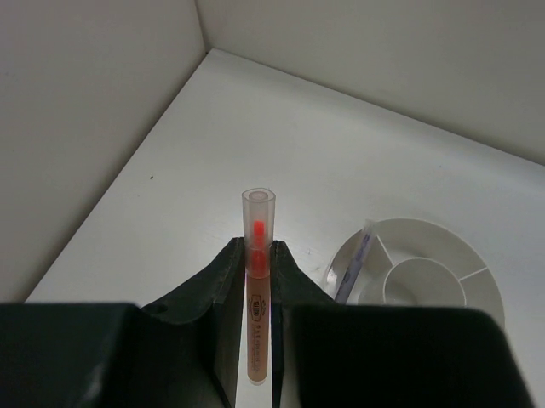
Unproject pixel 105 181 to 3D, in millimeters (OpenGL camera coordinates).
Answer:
(-220, 37, -444)

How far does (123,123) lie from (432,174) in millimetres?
403

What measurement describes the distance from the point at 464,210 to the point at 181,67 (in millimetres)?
437

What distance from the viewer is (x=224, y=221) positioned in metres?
0.409

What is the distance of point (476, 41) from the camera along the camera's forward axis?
332 mm

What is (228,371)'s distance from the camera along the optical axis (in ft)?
0.301

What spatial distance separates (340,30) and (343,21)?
0.042 ft

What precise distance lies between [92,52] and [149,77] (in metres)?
0.101

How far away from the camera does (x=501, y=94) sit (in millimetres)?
369

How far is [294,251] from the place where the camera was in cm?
39.1

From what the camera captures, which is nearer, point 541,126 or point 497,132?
point 541,126

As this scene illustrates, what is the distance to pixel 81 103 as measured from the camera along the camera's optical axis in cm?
35.8

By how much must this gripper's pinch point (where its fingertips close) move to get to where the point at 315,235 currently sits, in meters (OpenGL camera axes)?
(0.061, -0.015, -0.248)

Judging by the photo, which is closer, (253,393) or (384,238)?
(384,238)

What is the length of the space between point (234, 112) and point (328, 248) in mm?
234

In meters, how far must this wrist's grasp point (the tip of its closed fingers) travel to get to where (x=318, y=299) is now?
0.070

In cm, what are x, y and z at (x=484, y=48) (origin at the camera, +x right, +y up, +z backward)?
(21.9, 16.3, -33.4)

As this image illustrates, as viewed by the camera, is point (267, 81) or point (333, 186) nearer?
point (333, 186)

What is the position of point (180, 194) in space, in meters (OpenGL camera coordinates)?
(-0.114, 0.019, -0.427)

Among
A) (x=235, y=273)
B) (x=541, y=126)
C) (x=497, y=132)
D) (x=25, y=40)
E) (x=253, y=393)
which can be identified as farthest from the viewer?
(x=497, y=132)

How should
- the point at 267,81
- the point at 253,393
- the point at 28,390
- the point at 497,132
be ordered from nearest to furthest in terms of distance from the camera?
the point at 28,390 → the point at 253,393 → the point at 497,132 → the point at 267,81

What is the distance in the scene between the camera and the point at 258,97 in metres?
0.482

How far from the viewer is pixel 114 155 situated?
44.2 cm

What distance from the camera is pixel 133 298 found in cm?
37.8

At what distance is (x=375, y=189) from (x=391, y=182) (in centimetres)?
2.3

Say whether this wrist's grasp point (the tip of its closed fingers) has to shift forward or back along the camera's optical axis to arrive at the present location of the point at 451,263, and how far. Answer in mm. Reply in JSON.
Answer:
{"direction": "forward", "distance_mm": 147}

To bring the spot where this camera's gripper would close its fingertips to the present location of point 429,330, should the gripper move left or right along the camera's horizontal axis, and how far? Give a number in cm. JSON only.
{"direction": "right", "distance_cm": 2.1}
